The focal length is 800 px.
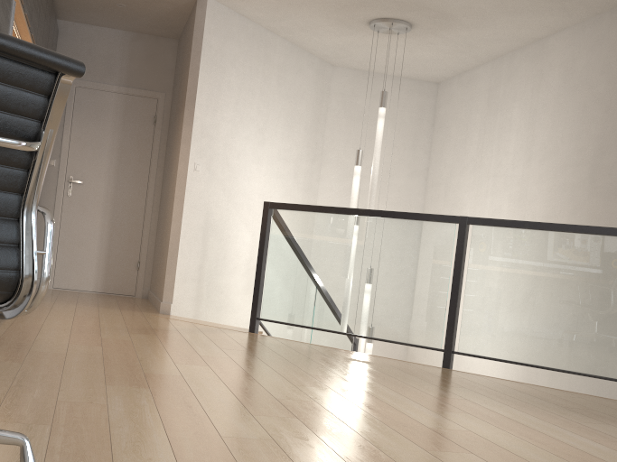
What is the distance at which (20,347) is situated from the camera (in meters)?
3.91

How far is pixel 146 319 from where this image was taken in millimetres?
6041

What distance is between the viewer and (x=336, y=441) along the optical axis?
273 cm

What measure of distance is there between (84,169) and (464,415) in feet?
18.2

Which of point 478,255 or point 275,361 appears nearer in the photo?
point 275,361

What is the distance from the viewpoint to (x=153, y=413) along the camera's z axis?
2799 mm

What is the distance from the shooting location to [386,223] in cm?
560

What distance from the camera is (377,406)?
3.52 meters

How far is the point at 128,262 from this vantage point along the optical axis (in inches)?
320

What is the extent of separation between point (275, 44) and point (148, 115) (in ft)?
5.01

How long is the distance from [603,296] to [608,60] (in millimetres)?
2092

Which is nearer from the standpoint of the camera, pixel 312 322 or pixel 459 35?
pixel 312 322

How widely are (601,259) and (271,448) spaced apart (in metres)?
3.05

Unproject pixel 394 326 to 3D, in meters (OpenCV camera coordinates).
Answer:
(0.58, 0.65, 5.50)

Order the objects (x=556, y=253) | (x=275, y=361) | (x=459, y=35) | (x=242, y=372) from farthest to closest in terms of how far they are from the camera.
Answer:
1. (x=459, y=35)
2. (x=556, y=253)
3. (x=275, y=361)
4. (x=242, y=372)

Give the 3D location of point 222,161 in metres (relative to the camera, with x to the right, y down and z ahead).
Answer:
(-0.77, -0.62, 7.13)

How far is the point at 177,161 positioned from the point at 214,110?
56 cm

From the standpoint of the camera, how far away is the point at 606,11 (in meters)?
6.19

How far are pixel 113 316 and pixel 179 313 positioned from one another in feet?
2.80

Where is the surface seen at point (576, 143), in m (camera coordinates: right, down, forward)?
(2.05, -0.67, 6.33)

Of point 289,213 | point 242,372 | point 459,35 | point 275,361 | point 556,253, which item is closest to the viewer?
point 242,372

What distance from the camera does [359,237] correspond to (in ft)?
18.6

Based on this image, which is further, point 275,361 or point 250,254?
point 250,254
